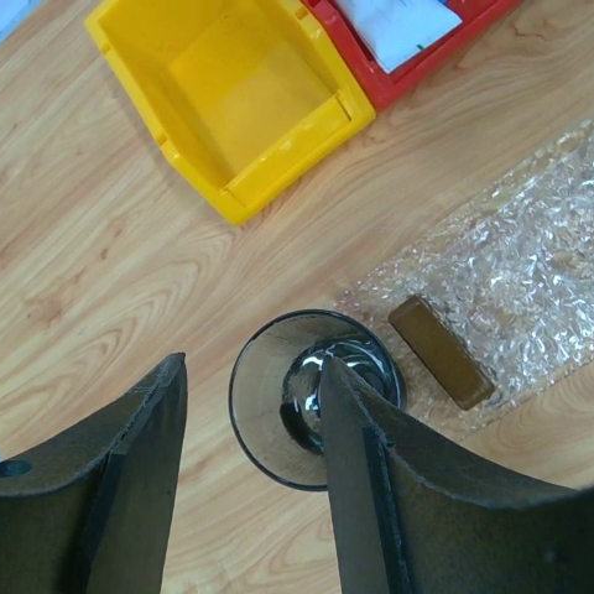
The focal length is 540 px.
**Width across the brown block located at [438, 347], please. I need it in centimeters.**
2.0cm

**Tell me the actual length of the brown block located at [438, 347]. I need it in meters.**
0.058m

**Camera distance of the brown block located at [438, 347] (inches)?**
10.1in

